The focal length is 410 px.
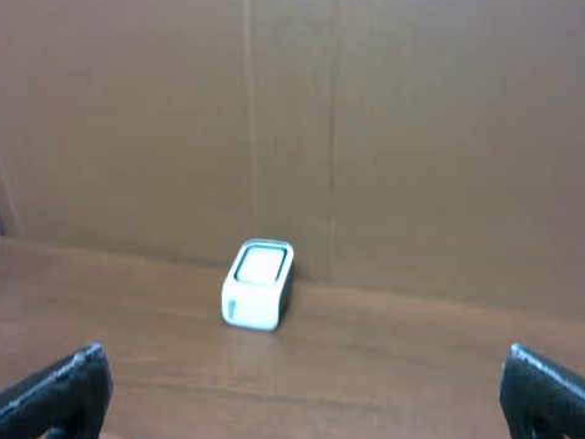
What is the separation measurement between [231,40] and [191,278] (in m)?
0.42

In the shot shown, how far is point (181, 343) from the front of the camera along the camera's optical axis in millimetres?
580

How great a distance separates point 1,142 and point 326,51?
76.3cm

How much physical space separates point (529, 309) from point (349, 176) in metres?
0.35

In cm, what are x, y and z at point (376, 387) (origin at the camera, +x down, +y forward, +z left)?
(20.3, 48.7, -10.2)

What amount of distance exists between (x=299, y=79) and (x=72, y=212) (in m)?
0.60

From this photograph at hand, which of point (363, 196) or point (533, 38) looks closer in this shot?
point (533, 38)

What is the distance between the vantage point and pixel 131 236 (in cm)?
86.1

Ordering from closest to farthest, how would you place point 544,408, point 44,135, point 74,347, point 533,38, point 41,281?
point 544,408, point 533,38, point 74,347, point 41,281, point 44,135

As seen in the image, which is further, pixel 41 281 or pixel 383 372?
pixel 41 281

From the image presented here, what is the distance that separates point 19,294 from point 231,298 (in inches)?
16.17

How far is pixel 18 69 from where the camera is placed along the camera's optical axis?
0.81 meters

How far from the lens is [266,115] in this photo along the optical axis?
666 millimetres

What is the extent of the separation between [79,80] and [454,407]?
2.700 feet

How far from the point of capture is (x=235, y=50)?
647 millimetres

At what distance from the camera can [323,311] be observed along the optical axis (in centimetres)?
64.1

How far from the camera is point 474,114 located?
0.56 meters

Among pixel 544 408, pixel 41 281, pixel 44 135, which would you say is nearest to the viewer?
pixel 544 408

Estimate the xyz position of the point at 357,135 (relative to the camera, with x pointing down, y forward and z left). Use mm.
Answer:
(-131, 626, -101)

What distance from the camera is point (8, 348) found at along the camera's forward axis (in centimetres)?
58.4

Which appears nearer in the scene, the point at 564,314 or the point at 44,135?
the point at 564,314

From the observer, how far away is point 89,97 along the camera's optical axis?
779mm

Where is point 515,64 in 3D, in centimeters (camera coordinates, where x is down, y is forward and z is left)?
(-20.5, 52.1, -29.4)
